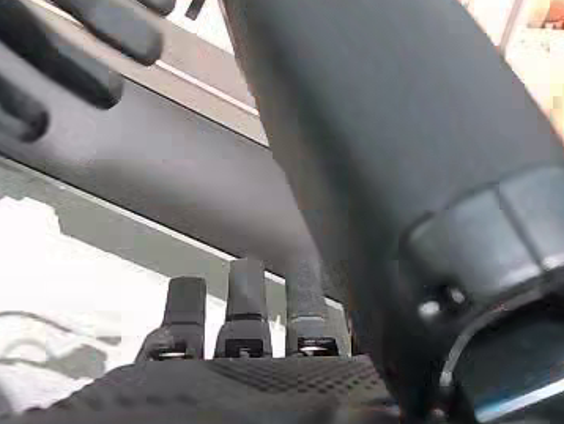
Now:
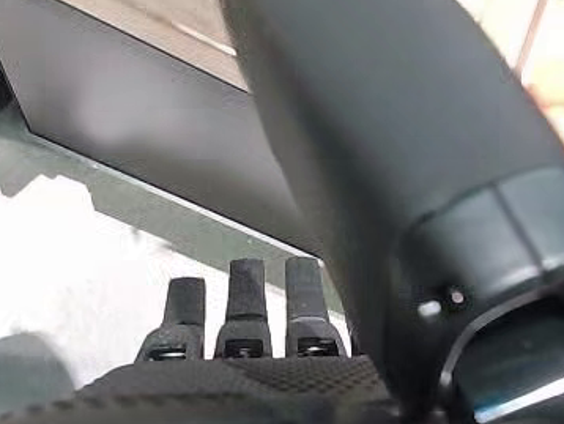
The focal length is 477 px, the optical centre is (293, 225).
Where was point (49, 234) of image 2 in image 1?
[18, 262]
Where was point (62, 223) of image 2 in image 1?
[30, 251]
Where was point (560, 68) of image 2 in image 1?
hidden
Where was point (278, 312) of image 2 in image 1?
hidden
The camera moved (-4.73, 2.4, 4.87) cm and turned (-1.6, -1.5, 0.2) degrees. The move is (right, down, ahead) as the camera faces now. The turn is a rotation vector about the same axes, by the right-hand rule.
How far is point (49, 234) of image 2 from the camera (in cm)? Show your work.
In image 1: (18, 262)
Lens distortion: small
Without the rotation = (18, 262) rotated by (1.6, 1.5, -0.2) degrees = (35, 249)
Parallax in y = 249 - 234 = 15 px
Pixels from centre = 249 - 225 = 24 px
Depth = (focal length * move down - pixels from centre * move ahead) / parallax = (477 * 2.4 - 24 * 4.87) / 15 = (1144.8 - 116.88) / 15 = 1027.92 / 15 = 68.5 cm
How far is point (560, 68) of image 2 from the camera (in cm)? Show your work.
In image 1: hidden, so can't triangulate
Depth by eye ~ 36.1 cm
